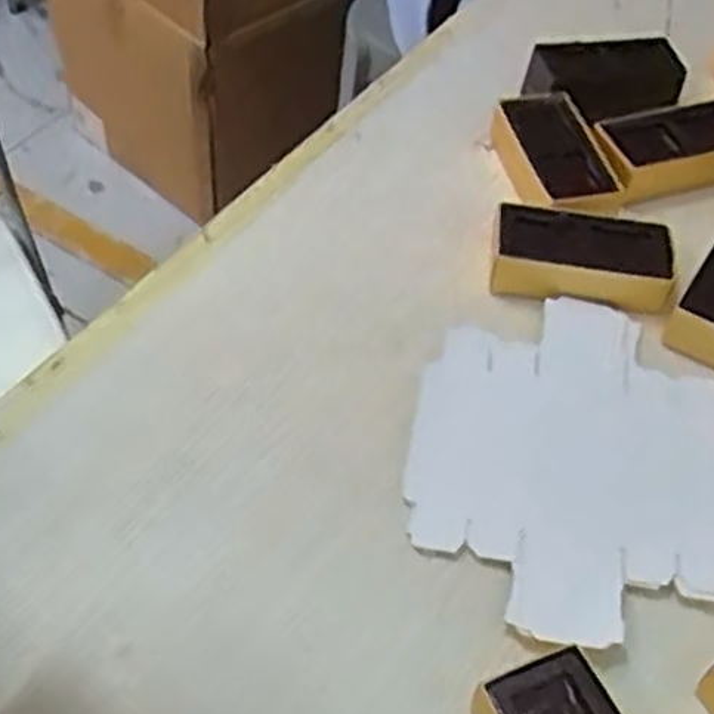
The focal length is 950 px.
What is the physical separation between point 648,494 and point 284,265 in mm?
286

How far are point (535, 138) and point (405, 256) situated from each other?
0.409ft

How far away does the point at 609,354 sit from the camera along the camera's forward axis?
0.611 m

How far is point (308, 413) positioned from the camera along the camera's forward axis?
0.578 meters

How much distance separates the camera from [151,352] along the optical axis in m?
0.607

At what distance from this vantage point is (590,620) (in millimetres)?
468

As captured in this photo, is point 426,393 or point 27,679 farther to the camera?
point 426,393

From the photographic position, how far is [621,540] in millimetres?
505

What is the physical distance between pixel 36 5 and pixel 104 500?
6.006ft

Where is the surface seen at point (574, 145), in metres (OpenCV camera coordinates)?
(0.153, -0.143, 0.708)

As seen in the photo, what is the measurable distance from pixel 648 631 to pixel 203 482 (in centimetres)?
25.7

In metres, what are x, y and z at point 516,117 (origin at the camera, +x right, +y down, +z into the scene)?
(0.112, -0.162, 0.708)

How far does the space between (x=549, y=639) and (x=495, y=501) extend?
0.089 meters

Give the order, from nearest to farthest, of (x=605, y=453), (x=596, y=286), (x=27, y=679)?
(x=27, y=679)
(x=605, y=453)
(x=596, y=286)

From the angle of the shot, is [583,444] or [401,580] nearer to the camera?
[401,580]

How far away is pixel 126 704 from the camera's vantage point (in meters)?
0.441

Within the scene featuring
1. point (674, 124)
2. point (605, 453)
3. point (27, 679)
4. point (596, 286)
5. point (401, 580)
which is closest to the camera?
point (27, 679)

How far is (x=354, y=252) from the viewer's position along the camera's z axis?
0.672 m

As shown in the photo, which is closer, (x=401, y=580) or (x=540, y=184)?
(x=401, y=580)

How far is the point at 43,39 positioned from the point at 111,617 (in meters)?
1.841

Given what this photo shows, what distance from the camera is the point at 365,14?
141.4 centimetres

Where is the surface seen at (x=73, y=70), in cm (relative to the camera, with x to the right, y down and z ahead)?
(-50.7, -49.6, 183.6)

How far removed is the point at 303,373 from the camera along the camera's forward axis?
600mm
